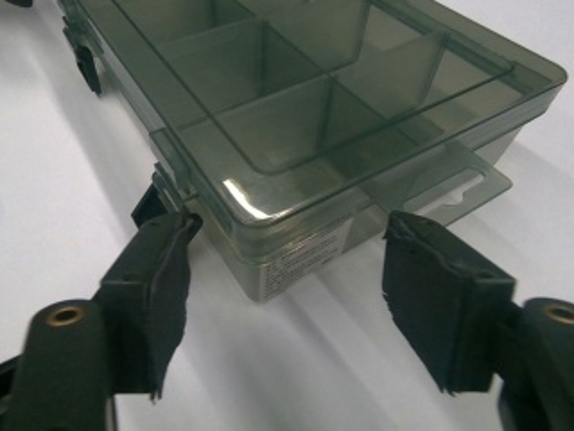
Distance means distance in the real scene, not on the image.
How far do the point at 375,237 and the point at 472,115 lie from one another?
54mm

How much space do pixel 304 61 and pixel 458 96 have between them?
0.059 m

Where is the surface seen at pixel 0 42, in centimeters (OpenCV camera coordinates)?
(-17.6, -10.7, 22.4)

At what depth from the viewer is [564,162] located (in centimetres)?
18.9

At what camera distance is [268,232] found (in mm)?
101

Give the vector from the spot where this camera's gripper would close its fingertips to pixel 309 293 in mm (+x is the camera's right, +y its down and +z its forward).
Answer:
(9, 21, 27)

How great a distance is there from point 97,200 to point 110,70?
0.177 ft

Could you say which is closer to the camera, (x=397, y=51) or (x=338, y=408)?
(x=338, y=408)

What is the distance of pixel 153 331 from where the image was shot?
0.216 feet

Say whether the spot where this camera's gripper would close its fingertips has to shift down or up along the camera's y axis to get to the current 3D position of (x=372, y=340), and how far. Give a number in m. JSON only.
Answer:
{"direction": "down", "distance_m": 0.035}

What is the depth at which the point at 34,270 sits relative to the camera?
0.136m

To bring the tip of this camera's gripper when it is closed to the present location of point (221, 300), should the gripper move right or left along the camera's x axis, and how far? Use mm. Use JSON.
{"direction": "left", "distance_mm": 22}

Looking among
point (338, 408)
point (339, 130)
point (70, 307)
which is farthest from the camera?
point (339, 130)

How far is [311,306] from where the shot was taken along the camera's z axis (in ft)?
0.449

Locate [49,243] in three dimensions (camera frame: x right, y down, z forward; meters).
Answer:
(-0.092, 0.011, 0.143)

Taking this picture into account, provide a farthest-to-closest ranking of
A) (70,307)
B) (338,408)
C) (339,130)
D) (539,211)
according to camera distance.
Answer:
(539,211), (339,130), (338,408), (70,307)

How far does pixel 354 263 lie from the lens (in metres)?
0.149

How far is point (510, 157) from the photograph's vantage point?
0.188m

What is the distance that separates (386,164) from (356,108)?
33 mm

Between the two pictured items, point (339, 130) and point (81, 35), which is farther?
point (81, 35)

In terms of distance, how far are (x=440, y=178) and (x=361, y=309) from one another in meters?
0.051

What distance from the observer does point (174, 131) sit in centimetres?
11.7

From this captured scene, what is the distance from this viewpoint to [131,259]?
0.072 meters

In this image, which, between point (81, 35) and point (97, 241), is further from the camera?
point (81, 35)

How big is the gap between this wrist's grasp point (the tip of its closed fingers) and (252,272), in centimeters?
1.5

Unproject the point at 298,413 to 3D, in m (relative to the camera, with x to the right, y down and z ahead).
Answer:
(0.003, 0.059, 0.116)

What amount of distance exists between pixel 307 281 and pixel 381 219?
0.111 ft
